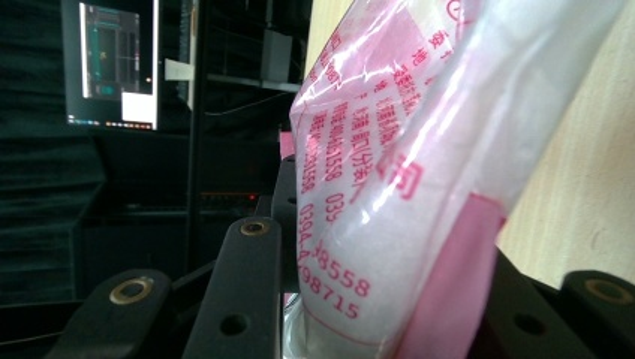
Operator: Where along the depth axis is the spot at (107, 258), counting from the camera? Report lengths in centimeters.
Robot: 160.6 cm
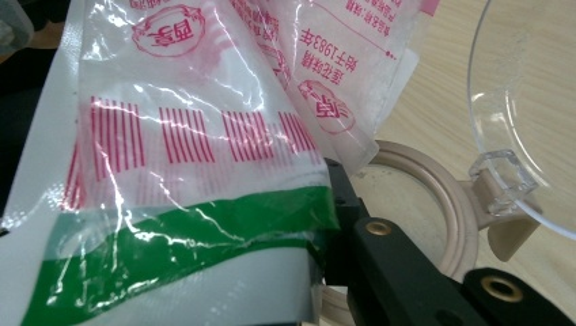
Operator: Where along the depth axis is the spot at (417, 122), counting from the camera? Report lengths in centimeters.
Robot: 24.9 cm
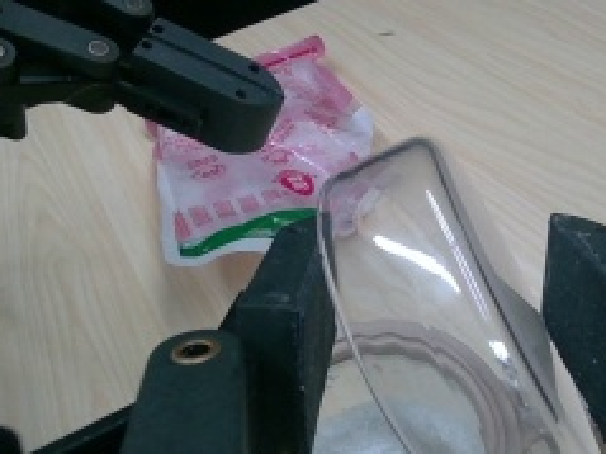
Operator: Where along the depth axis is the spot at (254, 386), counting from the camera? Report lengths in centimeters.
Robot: 7.4 cm
